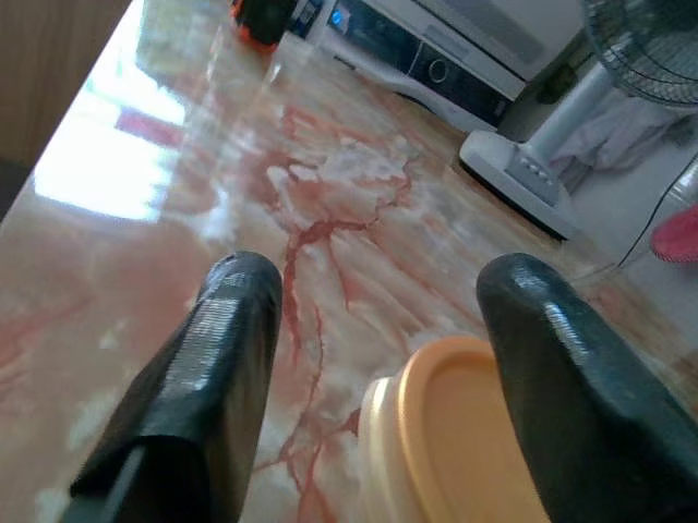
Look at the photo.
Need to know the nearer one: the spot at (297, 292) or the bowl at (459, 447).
bowl at (459, 447)
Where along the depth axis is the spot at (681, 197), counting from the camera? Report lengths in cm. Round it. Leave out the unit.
86
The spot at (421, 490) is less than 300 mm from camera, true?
yes
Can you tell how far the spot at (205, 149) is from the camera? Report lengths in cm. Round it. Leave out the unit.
31
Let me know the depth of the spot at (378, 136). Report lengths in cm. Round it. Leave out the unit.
57
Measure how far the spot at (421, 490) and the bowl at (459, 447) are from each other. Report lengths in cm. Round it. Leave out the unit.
3
